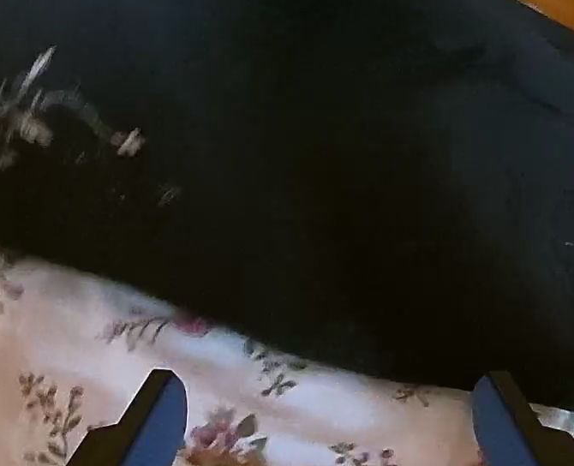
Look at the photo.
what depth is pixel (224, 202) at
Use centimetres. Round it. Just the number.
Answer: 20
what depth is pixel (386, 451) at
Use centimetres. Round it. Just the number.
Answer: 17
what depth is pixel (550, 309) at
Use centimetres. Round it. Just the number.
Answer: 21
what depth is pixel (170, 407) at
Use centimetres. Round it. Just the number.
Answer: 11
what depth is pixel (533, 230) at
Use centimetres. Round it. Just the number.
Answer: 24
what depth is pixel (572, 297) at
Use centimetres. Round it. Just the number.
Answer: 22
